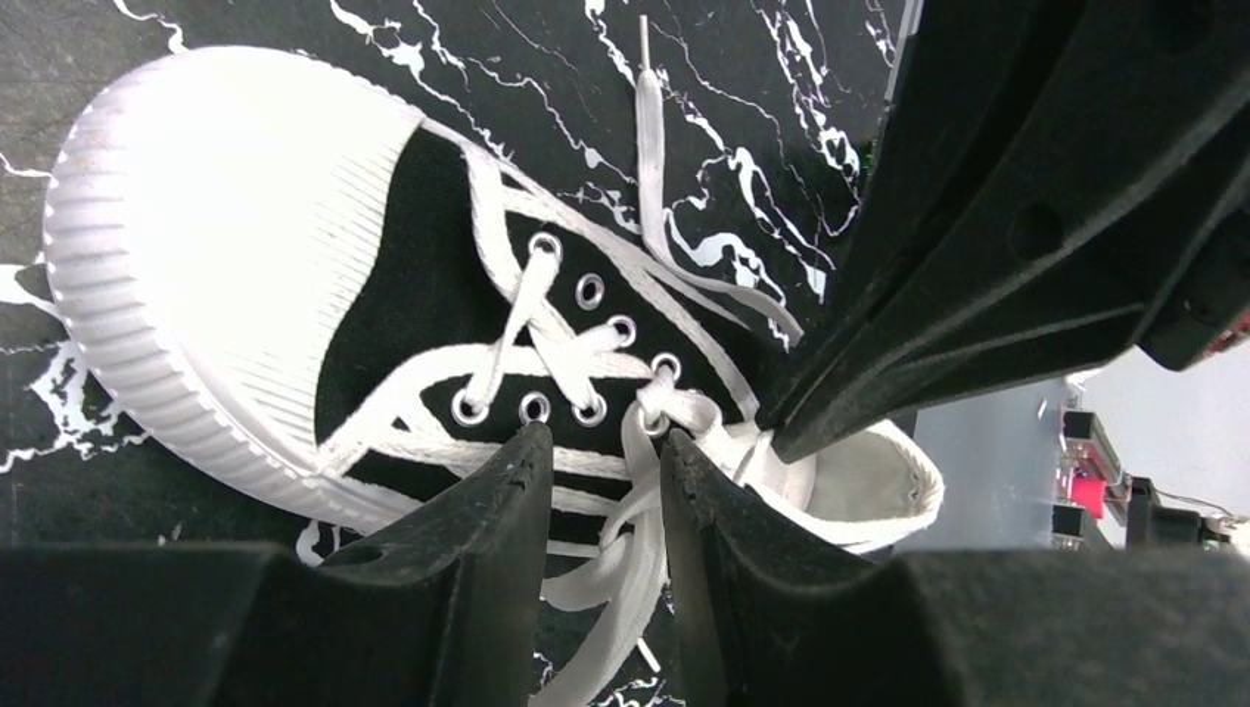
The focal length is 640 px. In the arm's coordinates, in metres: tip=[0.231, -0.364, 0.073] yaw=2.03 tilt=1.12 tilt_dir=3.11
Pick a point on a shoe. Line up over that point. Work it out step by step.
Shoe: at (345, 305)
Spot straight below the gripper: (587, 434)
Offset right in the image ≈ -0.055 m
Offset up in the image ≈ 0.027 m
Image right, in the arm's axes = (cos(yaw), sin(yaw)) = (cos(2.03), sin(2.03)) = (-0.443, 0.896)
Image up, in the arm's axes = (-sin(yaw), cos(yaw)) = (-0.896, -0.443)
Move = offset right × image right + offset up × image up = -0.055 × (-0.443, 0.896) + 0.027 × (-0.896, -0.443) = (0.000, -0.061) m
Goal = tip + move = (0.231, -0.364) + (0.000, -0.061) = (0.231, -0.425) m
Distance to move = √(0.000² + (-0.061)²) = 0.061 m
Already lined up (within 0.02 m)? 0.061 ≥ 0.02, so no
